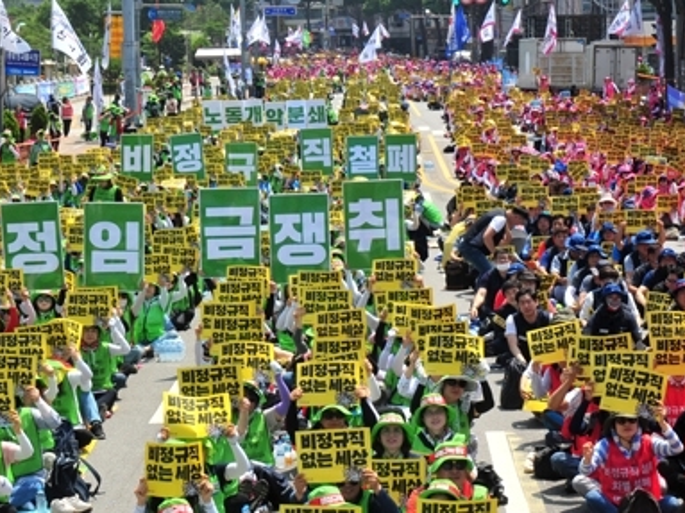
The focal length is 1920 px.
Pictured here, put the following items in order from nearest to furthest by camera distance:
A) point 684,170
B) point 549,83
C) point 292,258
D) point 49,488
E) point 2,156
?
1. point 49,488
2. point 292,258
3. point 684,170
4. point 2,156
5. point 549,83

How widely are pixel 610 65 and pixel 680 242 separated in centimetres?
4773

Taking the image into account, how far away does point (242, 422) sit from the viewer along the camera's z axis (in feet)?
39.6

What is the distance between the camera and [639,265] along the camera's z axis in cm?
1904

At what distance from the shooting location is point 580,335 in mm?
13555

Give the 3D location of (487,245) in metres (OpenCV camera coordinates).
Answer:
(1.56, -0.12, 20.57)

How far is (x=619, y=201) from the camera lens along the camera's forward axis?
88.6ft

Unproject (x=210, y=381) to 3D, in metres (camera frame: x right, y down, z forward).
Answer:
(-0.84, 0.79, 12.15)

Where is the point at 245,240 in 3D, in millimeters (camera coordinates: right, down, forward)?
(-971, -162, 19282)

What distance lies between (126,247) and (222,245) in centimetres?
100

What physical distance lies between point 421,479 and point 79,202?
1813 centimetres

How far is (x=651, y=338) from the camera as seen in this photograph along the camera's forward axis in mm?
13618

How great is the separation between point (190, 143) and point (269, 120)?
48.6 feet

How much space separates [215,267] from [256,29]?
184ft

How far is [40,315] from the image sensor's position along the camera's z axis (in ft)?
56.6

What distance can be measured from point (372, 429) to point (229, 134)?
26362 mm

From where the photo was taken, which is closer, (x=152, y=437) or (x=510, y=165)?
(x=152, y=437)

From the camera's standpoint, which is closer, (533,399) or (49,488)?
(49,488)

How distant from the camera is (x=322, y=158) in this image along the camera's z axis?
104 feet

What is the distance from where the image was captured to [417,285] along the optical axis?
16898mm

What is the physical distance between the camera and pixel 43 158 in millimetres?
30525

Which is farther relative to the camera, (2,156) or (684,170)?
(2,156)

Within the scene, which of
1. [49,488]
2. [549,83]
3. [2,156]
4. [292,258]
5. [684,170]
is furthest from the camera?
[549,83]
